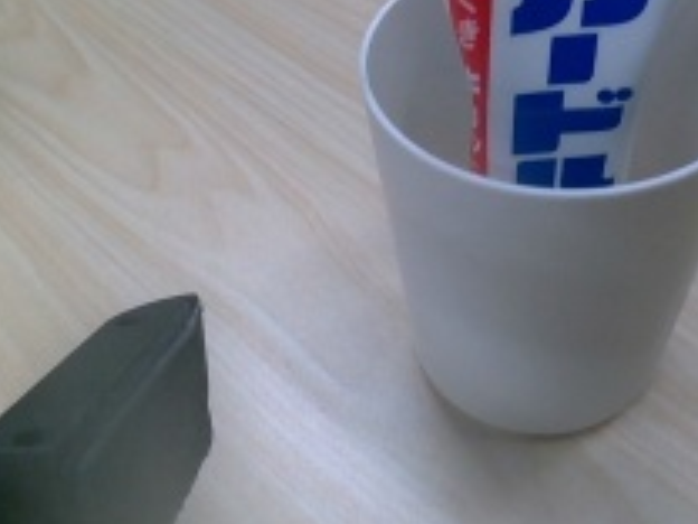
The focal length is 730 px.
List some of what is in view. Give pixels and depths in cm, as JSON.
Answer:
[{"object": "cup", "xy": [562, 230], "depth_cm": 11.7}]

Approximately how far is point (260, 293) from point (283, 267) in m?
0.012

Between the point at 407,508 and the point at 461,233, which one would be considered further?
the point at 407,508

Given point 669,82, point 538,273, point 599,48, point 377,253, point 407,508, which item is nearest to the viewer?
point 599,48

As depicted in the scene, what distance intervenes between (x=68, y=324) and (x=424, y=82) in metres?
0.143

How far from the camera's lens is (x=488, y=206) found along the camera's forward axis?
0.390 feet

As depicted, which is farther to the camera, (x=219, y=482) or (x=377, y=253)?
(x=377, y=253)

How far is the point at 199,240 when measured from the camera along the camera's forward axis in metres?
0.254

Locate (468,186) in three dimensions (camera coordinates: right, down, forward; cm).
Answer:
(2.0, -1.2, 11.7)

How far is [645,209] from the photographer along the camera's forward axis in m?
0.114

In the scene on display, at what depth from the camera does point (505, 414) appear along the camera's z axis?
0.180 metres

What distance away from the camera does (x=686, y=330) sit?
20.1cm

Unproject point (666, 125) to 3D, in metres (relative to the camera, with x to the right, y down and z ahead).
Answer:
(0.073, -0.031, 0.163)

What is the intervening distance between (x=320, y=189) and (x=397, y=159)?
13.3cm

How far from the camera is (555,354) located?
15.2 centimetres

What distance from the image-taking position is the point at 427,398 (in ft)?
0.658

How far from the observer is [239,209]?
0.260 metres

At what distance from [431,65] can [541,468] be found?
0.340ft
